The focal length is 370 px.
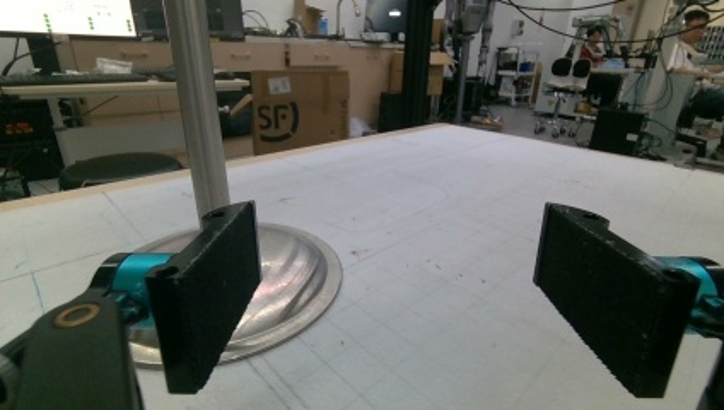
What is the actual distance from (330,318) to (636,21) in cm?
403.4

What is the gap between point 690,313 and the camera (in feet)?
0.204

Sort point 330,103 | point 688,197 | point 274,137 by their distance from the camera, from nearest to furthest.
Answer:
point 688,197 → point 274,137 → point 330,103

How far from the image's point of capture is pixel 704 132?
8.804 ft

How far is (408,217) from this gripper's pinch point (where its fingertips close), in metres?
0.267

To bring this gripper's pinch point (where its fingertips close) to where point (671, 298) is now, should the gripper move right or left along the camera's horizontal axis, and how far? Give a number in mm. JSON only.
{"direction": "right", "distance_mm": 42}

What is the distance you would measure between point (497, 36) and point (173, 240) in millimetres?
4167

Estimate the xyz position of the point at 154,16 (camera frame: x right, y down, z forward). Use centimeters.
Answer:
(-103.2, -94.0, 182.6)

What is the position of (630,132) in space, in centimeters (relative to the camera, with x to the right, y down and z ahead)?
(186.7, -50.7, 255.5)

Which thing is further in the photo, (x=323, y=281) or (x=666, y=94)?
(x=666, y=94)

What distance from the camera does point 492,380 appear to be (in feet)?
0.587

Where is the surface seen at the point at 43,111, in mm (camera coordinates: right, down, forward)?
(-1415, -415, 1632)

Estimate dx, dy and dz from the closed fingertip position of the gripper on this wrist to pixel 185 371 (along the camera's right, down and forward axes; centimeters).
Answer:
(-4.0, 2.1, -5.1)

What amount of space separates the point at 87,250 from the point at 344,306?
214mm

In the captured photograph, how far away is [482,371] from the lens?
18.4 cm

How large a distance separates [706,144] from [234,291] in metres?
3.657

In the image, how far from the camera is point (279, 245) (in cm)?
29.3

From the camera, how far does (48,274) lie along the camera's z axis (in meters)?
0.254

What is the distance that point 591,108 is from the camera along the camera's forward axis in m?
3.099

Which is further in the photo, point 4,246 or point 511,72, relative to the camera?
point 511,72

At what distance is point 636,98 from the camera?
9.418 feet

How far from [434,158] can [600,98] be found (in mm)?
3143

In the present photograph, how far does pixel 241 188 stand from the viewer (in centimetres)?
44.7

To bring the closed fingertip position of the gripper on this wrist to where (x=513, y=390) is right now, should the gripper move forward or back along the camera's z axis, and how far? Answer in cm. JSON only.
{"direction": "forward", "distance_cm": 6.0}

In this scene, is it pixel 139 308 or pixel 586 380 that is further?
pixel 586 380

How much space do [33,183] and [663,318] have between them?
222.5cm

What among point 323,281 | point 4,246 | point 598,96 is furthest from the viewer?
point 598,96
